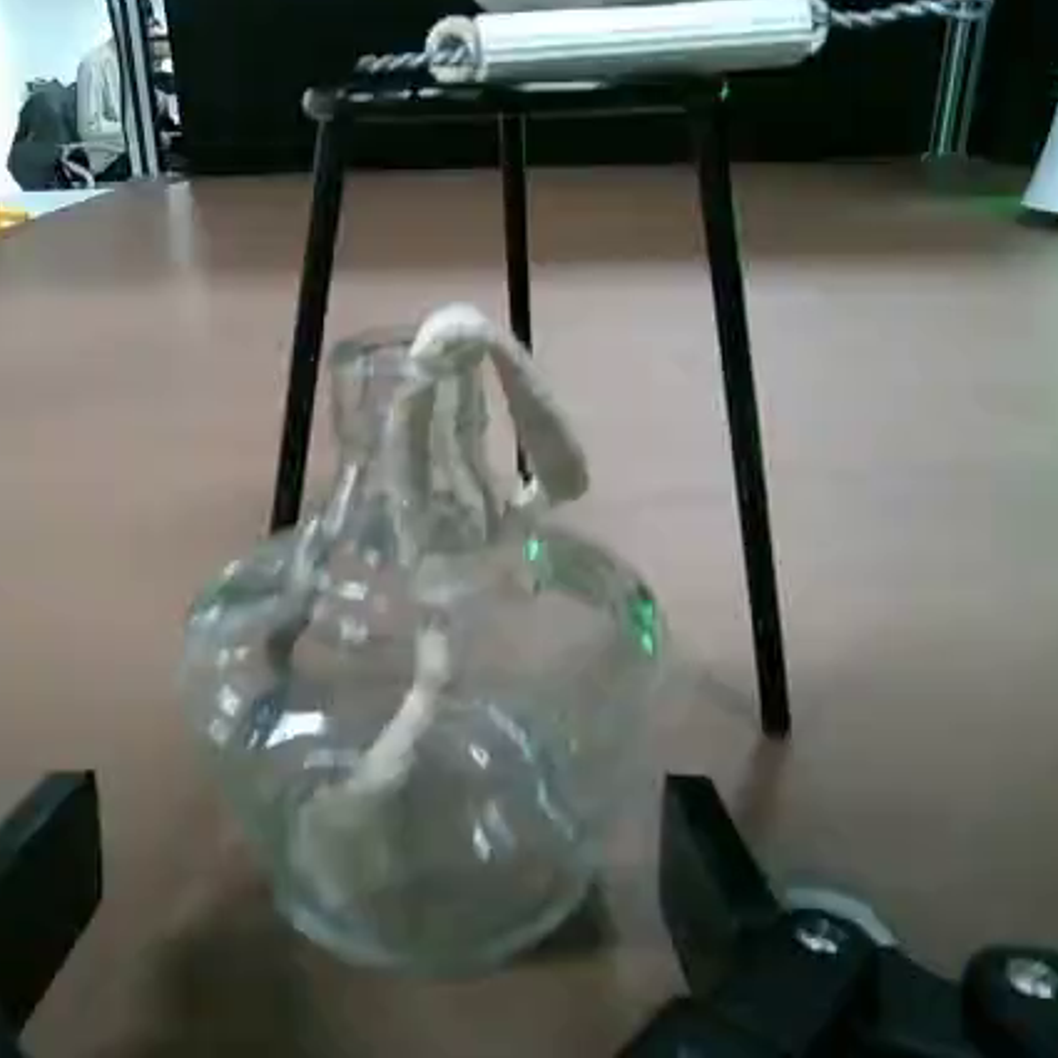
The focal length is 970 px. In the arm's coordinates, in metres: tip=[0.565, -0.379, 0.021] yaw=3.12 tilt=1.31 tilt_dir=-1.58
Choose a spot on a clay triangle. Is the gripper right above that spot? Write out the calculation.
Clay triangle: pixel (618, 41)
Where the gripper would land: (386, 787)
Error right in the picture ≈ 0.042 m
Error up in the picture ≈ 0.045 m
Picture right, in the arm's axes = (cos(yaw), sin(yaw)) = (cos(3.12), sin(3.12)) = (-1.000, 0.022)
Picture up, in the arm's axes = (-sin(yaw), cos(yaw)) = (-0.022, -1.000)
Move = error right * picture right + error up * picture up = 0.042 * (-1.000, 0.022) + 0.045 * (-0.022, -1.000) = (-0.043, -0.044) m
New position = tip + move = (0.565, -0.379) + (-0.043, -0.044) = (0.522, -0.423) m
Distance to move = sqrt((-0.043)^2 + (-0.044)^2) = 0.062 m
Lined up (within 0.02 m)? 0.062 >= 0.02, so no
